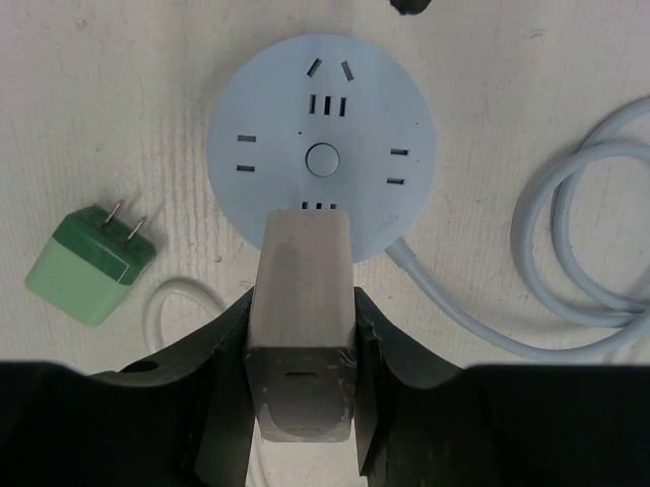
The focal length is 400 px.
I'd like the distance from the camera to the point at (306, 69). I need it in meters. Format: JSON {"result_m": 0.161}
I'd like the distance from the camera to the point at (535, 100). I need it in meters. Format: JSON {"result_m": 0.195}
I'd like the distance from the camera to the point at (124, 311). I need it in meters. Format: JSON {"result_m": 0.219}
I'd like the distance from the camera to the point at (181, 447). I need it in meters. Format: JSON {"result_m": 0.061}
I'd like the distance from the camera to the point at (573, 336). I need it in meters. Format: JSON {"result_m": 0.236}
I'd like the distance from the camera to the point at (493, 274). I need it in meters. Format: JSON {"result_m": 0.222}
